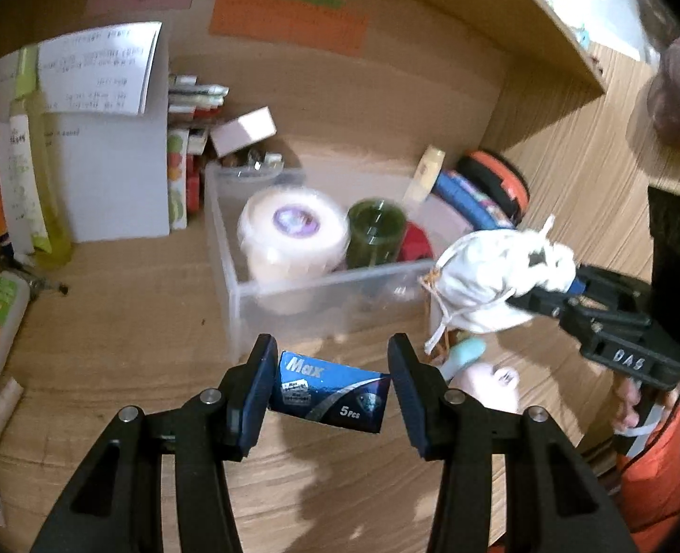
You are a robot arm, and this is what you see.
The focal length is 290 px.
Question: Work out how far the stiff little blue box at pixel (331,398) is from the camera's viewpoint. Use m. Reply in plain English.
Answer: The depth of the stiff little blue box at pixel (331,398) is 0.109m.

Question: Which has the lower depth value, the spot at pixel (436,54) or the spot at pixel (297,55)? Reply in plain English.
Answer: Checking the spot at pixel (436,54) against the spot at pixel (297,55), the one with less depth is the spot at pixel (297,55).

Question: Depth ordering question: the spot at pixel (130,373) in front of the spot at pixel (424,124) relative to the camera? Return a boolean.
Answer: True

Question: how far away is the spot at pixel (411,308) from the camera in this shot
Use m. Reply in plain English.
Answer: From the viewpoint of this photo, the spot at pixel (411,308) is 0.267m away.

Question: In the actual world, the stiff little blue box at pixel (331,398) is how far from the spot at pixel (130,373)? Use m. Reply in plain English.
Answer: Taking depth into account, the stiff little blue box at pixel (331,398) and the spot at pixel (130,373) are 0.153m apart.

